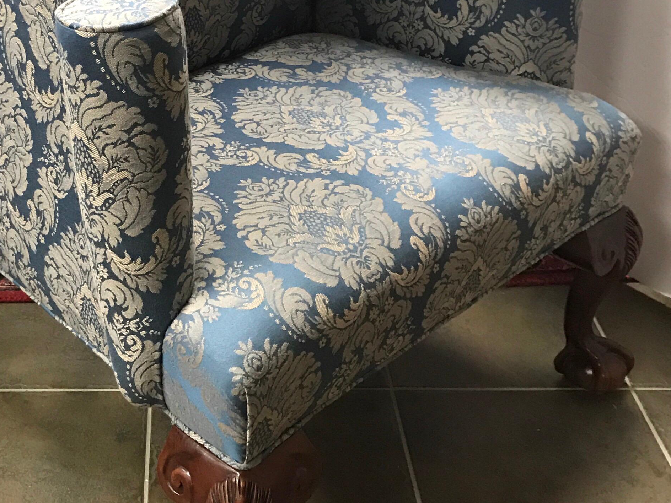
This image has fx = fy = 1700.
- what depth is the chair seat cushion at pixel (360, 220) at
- About 65.4 inches
